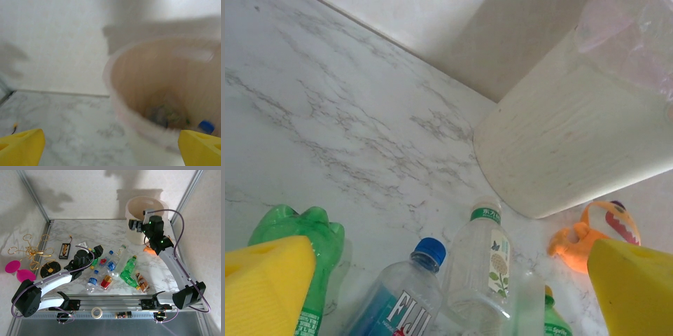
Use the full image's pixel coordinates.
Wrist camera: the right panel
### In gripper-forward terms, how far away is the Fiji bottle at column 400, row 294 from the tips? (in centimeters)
6.5 cm

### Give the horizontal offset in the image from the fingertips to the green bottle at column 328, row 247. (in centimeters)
Left: 9.0 cm

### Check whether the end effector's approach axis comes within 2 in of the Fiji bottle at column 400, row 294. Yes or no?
No

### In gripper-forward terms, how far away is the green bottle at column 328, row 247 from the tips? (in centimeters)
7.5 cm

